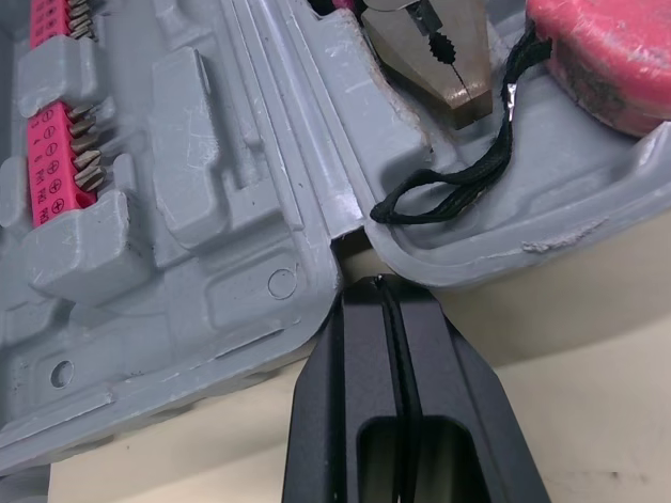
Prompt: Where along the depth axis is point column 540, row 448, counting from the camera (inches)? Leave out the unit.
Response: 3.4

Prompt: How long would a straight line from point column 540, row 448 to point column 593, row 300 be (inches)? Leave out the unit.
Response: 1.3

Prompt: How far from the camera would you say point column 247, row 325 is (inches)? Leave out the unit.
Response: 3.7

